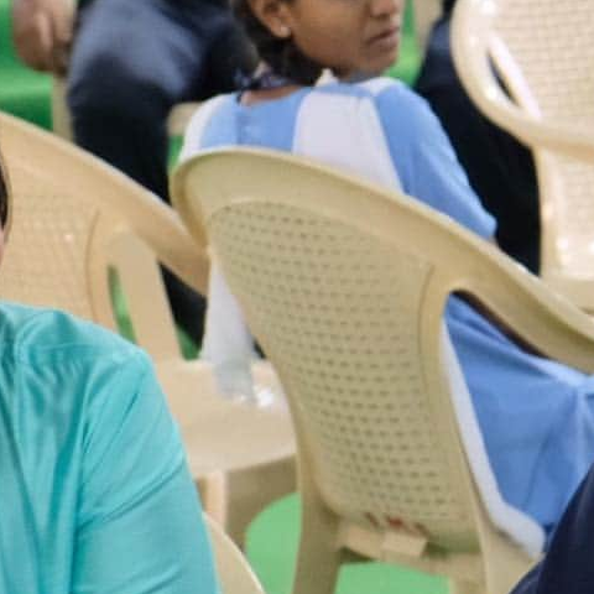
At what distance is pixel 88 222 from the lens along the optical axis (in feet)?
11.6

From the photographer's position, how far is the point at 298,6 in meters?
3.54

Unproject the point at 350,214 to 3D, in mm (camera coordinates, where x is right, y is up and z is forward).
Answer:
(64, 97, 2814)

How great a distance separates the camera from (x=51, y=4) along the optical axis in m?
5.74

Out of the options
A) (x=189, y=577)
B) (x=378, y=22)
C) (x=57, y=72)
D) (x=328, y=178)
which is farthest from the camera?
(x=57, y=72)

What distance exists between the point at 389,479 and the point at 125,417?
3.61ft

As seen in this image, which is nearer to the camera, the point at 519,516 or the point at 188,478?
the point at 188,478

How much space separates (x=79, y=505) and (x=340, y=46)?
1.70 metres

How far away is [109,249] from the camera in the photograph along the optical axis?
3.57 m

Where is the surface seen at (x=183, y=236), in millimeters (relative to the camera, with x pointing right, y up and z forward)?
(-165, 87, 3479)

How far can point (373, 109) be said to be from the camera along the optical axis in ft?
10.4

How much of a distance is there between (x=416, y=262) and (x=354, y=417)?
0.27 meters

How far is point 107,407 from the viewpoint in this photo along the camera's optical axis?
6.34 ft

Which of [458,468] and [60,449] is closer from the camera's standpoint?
[60,449]

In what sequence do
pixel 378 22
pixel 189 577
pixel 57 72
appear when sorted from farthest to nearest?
pixel 57 72
pixel 378 22
pixel 189 577

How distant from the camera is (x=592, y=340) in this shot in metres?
2.86

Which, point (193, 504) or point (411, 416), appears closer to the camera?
point (193, 504)

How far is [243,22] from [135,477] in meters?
1.77

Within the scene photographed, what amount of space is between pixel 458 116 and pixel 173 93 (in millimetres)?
673

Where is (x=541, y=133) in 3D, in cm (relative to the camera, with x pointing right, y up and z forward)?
(46, 30, 444)

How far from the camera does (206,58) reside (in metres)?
5.76

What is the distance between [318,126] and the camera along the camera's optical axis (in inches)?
127

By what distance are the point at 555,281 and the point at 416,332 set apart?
4.90 ft
